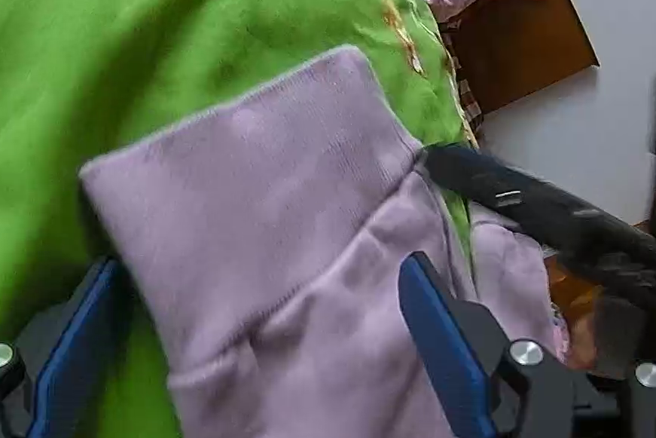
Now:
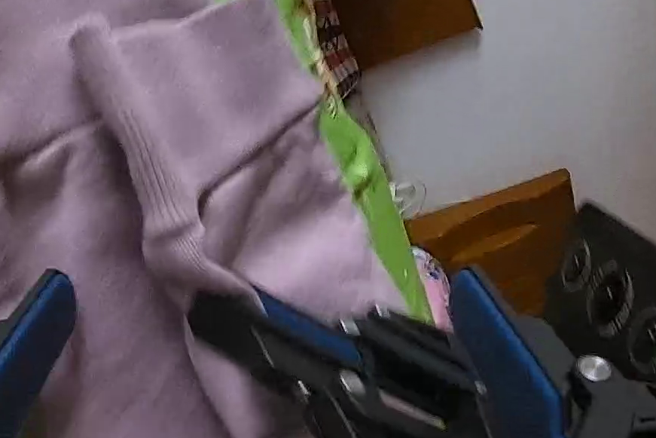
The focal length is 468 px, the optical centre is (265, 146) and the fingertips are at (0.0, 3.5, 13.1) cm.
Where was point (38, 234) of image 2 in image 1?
[282, 379]
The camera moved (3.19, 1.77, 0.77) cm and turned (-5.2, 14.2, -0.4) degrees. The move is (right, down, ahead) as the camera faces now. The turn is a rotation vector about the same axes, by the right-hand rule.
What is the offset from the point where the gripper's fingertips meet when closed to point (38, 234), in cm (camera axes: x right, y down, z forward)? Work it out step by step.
Same point in image 1: (282, 379)
Lens distortion: too large to triangulate
Estimated depth ≈ 12.4 cm
Right of the camera ≈ -6.7 cm
Down from the camera ≈ 2.6 cm
Offset = (right, down, depth) - fingertips = (-6.7, 2.6, 12.4) - (0.0, 3.5, 13.1) = (-6.7, -0.9, -0.7) cm
If I closed now, would that point be between the fingertips? no
